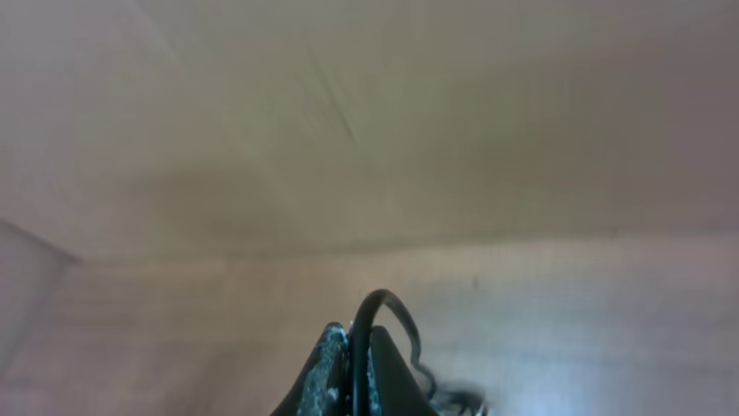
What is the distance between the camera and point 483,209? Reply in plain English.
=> About 518mm from the camera.
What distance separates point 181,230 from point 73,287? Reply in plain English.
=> 422mm
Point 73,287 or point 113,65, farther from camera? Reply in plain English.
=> Looks like point 73,287.
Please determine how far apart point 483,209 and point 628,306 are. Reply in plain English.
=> roughly 212mm
